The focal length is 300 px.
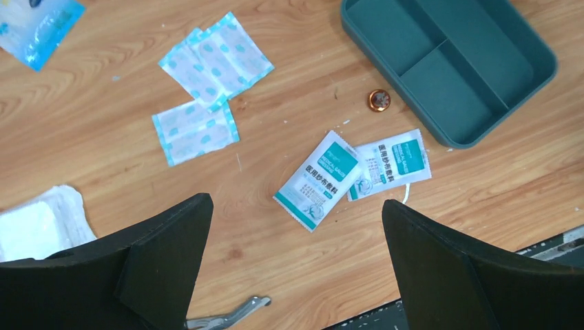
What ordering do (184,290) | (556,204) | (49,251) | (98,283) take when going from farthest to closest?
(556,204) → (49,251) → (184,290) → (98,283)

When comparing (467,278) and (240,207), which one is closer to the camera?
(467,278)

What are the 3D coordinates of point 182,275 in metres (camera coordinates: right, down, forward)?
(-0.044, 0.042, 0.115)

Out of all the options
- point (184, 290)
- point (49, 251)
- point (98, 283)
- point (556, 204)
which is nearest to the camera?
point (98, 283)

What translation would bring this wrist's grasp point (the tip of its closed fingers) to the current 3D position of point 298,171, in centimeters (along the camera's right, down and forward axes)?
(0.2, -1.5, 18.9)

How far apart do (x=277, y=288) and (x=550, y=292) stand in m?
0.315

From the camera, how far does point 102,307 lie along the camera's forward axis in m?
0.068

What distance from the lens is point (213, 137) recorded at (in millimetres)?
340

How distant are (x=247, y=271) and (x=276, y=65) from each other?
23.9cm

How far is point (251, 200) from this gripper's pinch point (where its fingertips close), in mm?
198

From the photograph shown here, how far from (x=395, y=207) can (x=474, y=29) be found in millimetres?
329

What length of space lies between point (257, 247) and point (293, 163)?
4.13 inches

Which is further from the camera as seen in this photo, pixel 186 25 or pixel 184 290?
pixel 186 25

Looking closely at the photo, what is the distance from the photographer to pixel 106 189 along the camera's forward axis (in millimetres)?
338

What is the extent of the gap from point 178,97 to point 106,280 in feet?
1.013

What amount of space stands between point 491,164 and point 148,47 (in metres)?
0.425

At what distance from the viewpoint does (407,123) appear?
0.346m

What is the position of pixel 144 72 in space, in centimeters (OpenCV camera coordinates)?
(-17.8, -11.2, 34.4)

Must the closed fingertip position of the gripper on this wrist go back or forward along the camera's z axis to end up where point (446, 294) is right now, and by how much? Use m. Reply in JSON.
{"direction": "back", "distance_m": 0.064}

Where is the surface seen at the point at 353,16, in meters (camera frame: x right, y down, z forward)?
(0.066, -0.179, 0.348)

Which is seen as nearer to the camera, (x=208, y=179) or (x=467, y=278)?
(x=467, y=278)

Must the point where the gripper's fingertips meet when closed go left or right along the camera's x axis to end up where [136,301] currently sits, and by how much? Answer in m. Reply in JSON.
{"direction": "left", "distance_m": 0.045}

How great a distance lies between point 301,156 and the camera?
1.124 feet

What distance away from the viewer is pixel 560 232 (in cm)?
34.3

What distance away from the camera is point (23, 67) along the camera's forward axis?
13.45 inches

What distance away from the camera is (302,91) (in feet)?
1.134

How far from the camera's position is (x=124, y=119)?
1.119 feet
